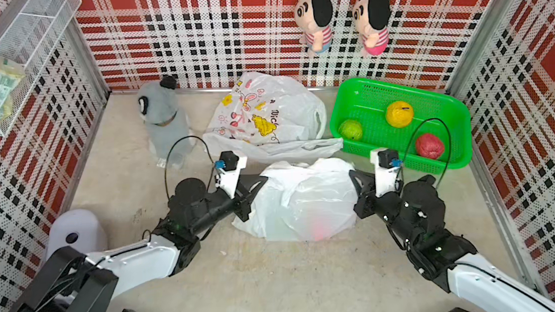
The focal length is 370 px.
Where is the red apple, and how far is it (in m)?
(429, 145), 1.012 m
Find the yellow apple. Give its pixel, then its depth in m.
(399, 113), 1.088 m
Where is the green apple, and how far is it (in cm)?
(349, 129), 104.7 cm
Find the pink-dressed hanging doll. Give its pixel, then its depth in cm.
(371, 13), 93.8 cm
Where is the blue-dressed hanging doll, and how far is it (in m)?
(314, 9), 0.925 m
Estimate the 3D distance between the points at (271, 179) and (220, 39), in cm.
52.7
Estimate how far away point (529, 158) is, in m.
0.932
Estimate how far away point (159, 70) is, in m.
1.222
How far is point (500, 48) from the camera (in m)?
1.043
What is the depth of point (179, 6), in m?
1.037
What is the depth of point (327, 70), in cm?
125.2
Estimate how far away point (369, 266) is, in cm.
87.1
